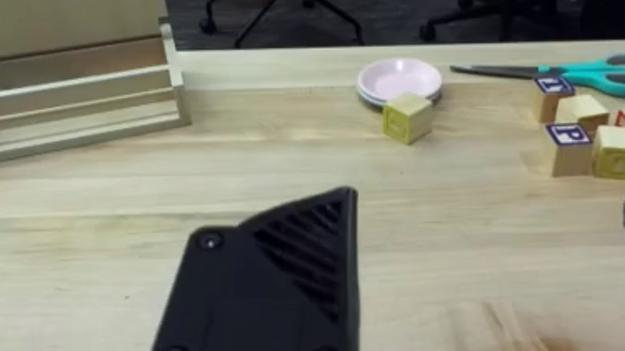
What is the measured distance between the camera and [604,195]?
44.2cm

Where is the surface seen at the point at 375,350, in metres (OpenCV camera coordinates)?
(0.037, 0.101, 0.353)

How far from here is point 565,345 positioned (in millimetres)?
344

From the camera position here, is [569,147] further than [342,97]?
No

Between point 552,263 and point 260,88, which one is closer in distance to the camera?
point 552,263

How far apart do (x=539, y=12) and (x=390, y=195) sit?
2600 millimetres

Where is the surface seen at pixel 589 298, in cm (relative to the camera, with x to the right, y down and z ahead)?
(17.2, 7.7, 36.8)

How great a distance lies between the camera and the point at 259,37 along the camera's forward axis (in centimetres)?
284.9

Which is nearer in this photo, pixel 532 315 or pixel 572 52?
pixel 532 315

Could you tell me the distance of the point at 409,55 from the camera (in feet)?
2.10

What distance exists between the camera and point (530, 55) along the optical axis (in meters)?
0.63

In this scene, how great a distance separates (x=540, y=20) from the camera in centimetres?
275.1

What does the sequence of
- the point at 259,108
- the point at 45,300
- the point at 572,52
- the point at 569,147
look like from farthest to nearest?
the point at 572,52 → the point at 259,108 → the point at 569,147 → the point at 45,300

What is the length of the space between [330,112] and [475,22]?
99.27 inches

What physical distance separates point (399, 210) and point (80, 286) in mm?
221

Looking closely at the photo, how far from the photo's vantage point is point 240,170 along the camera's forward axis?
499mm

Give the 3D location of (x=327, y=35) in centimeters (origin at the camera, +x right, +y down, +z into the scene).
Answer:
(7.3, -65.7, 282.3)

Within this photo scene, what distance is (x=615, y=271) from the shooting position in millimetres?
383

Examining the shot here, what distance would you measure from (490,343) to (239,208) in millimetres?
207

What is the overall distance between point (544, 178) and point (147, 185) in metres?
0.31

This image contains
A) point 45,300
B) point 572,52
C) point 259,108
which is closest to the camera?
point 45,300

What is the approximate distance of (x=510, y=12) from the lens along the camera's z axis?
262.1 centimetres

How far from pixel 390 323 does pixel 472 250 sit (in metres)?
0.08
